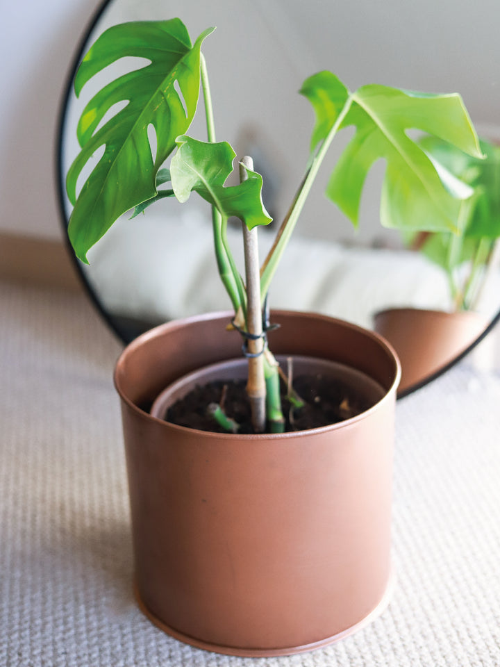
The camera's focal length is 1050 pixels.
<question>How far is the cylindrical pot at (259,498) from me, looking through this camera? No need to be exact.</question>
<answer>60 centimetres</answer>
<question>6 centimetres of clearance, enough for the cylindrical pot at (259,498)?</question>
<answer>No</answer>
